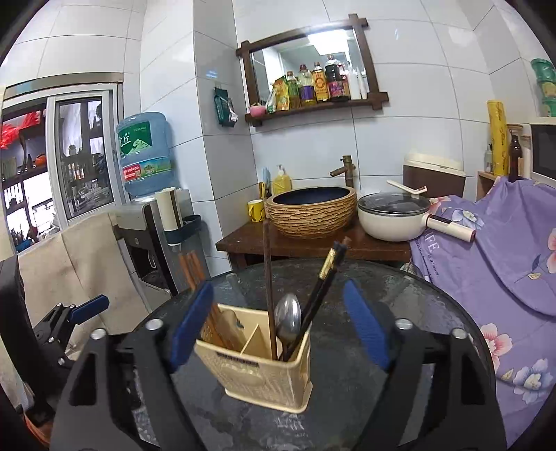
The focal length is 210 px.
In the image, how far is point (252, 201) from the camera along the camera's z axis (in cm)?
115.9

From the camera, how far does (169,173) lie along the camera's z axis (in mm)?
905

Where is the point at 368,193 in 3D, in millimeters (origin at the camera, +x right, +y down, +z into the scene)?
(467, -160, 1031)

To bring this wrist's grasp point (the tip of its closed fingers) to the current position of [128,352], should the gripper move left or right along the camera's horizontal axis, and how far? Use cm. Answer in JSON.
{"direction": "left", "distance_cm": 6.6}

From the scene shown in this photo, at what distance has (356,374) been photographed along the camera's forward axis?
0.871 ft

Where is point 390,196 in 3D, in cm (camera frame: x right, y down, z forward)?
(42.9, -10.3, 73.0)

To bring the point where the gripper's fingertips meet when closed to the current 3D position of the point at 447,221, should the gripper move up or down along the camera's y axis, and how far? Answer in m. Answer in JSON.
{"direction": "up", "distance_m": 0.044}

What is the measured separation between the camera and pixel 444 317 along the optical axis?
0.31 meters

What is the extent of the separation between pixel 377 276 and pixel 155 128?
1.03 m

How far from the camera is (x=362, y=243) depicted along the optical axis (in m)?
0.71

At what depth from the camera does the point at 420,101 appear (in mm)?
745

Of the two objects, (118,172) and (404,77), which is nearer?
(404,77)

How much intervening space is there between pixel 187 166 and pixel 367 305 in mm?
1019

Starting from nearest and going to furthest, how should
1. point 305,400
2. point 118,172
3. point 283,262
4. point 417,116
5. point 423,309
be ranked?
1. point 305,400
2. point 423,309
3. point 283,262
4. point 417,116
5. point 118,172

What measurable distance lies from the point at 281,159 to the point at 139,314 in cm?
123.2

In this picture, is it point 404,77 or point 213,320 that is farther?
point 404,77

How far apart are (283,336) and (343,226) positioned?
0.65 meters

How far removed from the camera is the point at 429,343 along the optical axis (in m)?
0.06

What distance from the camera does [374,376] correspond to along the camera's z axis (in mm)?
250

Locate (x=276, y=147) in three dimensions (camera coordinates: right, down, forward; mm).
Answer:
(-6, -430, 1147)

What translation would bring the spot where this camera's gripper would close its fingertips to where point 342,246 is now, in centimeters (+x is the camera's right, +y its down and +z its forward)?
(5.8, -1.5, 6.1)

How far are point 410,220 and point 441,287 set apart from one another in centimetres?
23.8

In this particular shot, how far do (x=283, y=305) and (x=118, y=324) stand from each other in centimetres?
116.9

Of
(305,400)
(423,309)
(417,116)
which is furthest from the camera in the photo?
(417,116)

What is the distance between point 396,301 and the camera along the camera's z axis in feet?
1.33

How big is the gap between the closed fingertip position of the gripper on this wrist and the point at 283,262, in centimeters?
55.7

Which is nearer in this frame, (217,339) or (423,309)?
(217,339)
